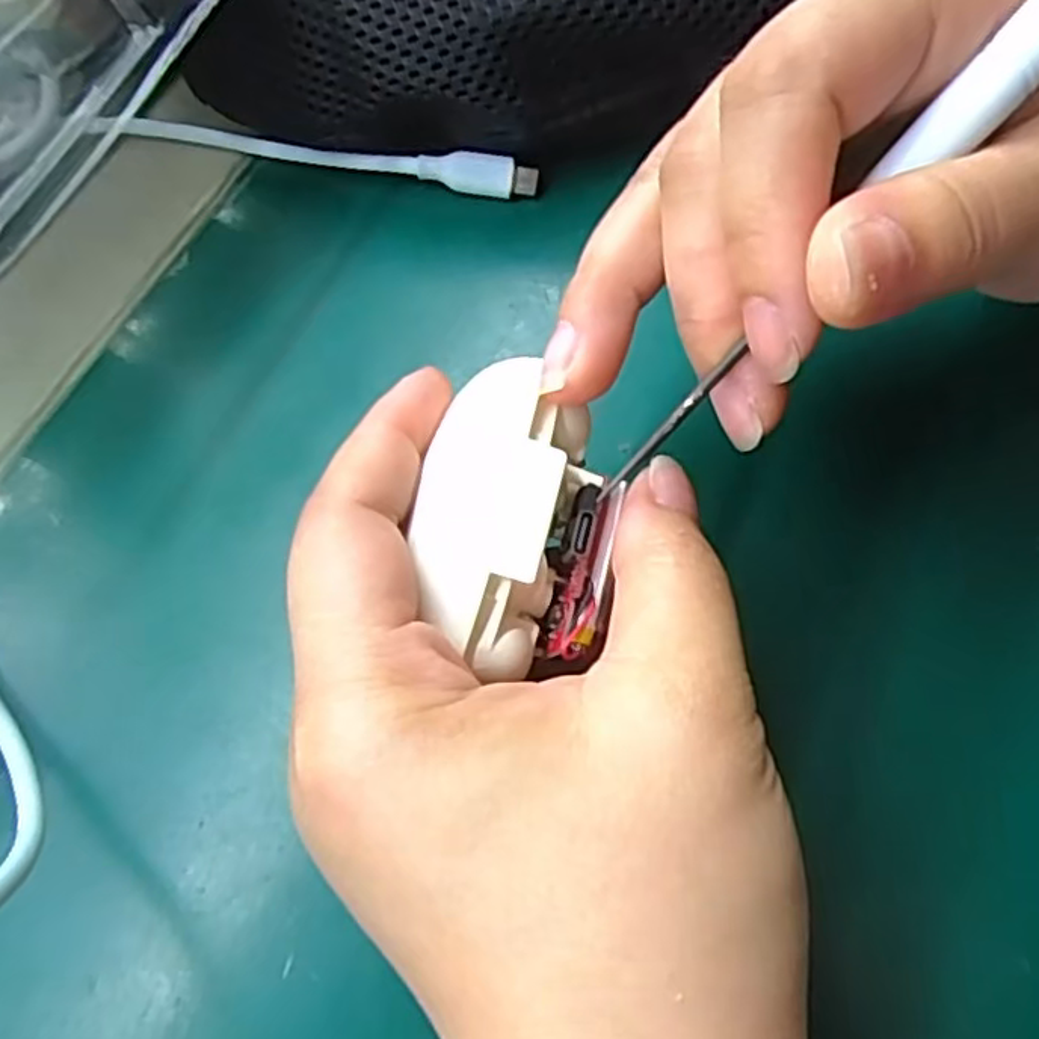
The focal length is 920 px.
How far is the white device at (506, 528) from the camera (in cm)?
16.9
